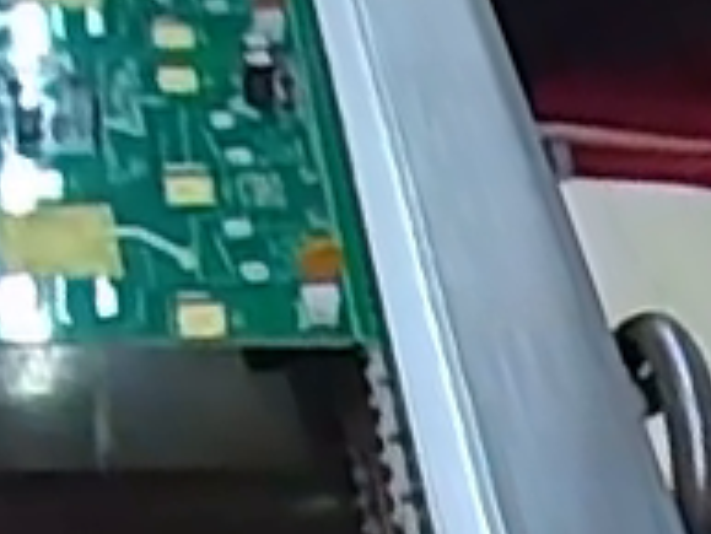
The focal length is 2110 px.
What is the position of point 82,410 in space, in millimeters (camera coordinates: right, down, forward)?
(-78, 41, 599)

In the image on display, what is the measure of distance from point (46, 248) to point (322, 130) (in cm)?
9.0

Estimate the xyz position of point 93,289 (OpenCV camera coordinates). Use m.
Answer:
(-0.058, 0.005, 0.467)

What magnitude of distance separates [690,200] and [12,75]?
0.457 m

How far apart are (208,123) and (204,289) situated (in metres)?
0.073

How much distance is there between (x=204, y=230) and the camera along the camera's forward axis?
0.489 metres

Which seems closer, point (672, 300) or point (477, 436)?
point (477, 436)

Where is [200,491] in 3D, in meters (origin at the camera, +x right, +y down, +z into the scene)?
(-0.038, 0.055, 0.512)

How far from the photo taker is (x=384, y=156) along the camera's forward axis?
531 millimetres

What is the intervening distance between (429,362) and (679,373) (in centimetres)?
9.0

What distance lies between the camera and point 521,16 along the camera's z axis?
1.046m

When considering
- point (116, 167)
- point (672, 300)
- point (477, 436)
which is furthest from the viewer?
point (672, 300)

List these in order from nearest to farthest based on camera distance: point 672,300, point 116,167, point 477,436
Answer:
1. point 477,436
2. point 116,167
3. point 672,300

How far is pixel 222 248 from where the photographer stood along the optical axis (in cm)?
48.5

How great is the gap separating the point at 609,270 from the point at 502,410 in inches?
18.99

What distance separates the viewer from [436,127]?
53.2 centimetres

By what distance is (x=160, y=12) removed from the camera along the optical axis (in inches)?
22.99

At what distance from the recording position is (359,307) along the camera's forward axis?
464 millimetres

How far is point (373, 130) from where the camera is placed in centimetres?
54.1

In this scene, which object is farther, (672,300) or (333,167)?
(672,300)

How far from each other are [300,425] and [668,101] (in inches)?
22.75

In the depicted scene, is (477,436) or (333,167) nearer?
(477,436)

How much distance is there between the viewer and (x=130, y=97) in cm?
54.6
